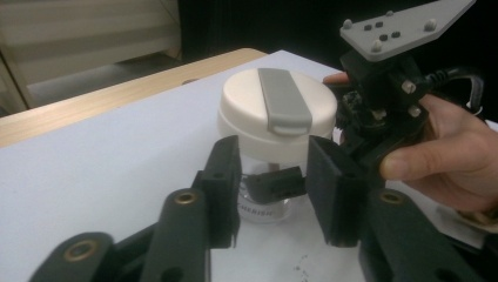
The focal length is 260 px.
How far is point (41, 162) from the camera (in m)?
0.25
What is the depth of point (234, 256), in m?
0.20
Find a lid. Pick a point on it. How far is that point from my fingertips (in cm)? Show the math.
Where the fingertips would meet: pixel (270, 158), depth ≈ 11.4 cm
Lid: pixel (276, 112), depth ≈ 14.6 cm
Forward = object depth − fingertip depth = 14.6 − 11.4 = 3.2 cm
Right of the fingertips ≈ 0.6 cm
Down from the fingertips ≈ -2.4 cm
Total distance = √(forward² + right² + down²) = √(3.2² + 0.6² + (-2.4)²) = 4.0 cm
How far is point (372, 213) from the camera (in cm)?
6.6
